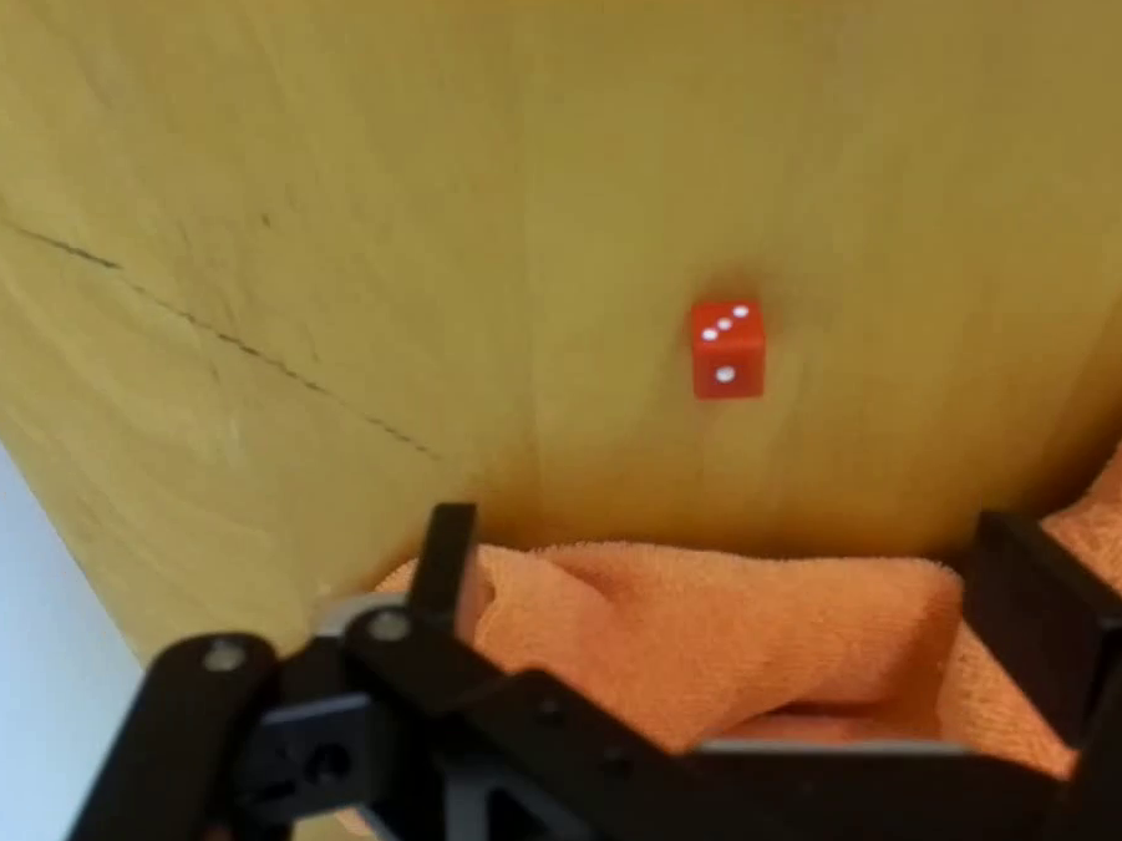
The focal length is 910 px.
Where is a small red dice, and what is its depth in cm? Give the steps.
Position in the image: (727, 350)
Edges: (725, 300), (729, 399)
Size in the image = √((729 − 725)² + (399 − 300)²) = 99 px
Actual size ≈ 2.3 cm
Depth = focal length × actual size / size in the image = 910 × 2.3 / 99 = 21.1 cm
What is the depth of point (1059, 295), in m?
0.195
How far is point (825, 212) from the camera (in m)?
0.184
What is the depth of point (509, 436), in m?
0.233
